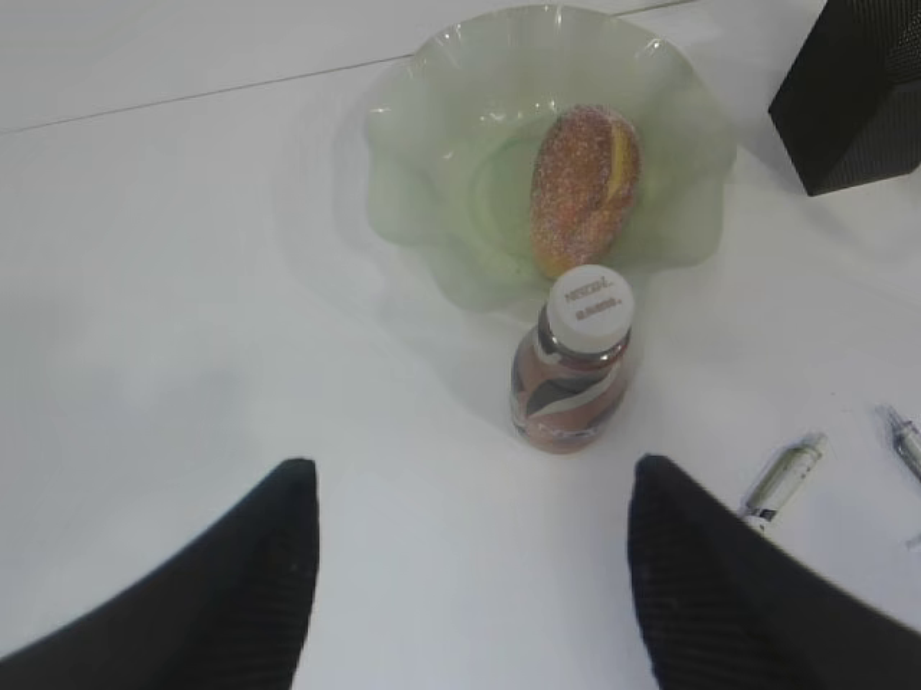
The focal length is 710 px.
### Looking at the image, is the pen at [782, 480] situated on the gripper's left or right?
Right

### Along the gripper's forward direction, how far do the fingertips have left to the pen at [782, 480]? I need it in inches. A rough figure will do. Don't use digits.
Nine inches

